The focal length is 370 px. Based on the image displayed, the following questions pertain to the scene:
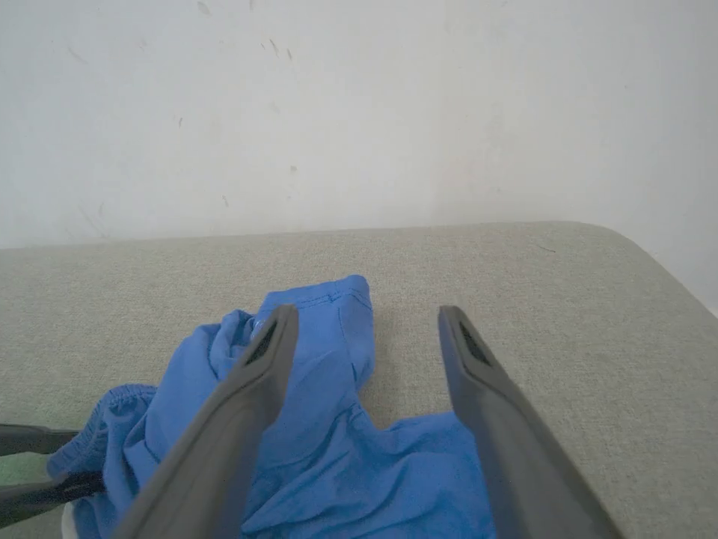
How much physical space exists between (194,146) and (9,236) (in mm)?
461

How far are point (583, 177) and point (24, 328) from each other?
0.70 metres

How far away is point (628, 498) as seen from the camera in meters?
0.18

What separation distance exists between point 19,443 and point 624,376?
402 millimetres

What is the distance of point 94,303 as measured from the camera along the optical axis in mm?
369

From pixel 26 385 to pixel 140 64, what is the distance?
440 mm

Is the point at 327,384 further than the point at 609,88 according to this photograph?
No

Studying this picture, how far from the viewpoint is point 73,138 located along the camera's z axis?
589 millimetres

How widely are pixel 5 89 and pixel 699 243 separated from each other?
1100mm

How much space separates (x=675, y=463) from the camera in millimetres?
194

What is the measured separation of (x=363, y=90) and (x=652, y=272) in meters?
0.41

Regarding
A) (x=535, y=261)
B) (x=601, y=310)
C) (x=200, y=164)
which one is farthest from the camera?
(x=200, y=164)

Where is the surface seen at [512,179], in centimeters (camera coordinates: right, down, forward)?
(22.9, -13.5, 55.1)

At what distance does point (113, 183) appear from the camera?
2.055 ft

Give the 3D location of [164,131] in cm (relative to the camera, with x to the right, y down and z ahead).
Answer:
(-28.8, -20.5, 56.8)

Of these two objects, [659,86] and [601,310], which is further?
[659,86]

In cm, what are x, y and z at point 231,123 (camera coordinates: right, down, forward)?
(-18.4, -21.0, 55.3)

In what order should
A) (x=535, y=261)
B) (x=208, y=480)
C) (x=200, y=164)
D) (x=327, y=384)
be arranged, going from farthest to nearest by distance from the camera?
(x=200, y=164), (x=535, y=261), (x=327, y=384), (x=208, y=480)

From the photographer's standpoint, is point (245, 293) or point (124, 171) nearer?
point (245, 293)

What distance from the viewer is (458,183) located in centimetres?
56.3

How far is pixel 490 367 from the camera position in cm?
8.4

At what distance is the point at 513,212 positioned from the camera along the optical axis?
0.58 m

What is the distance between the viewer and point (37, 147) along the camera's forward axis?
604 millimetres
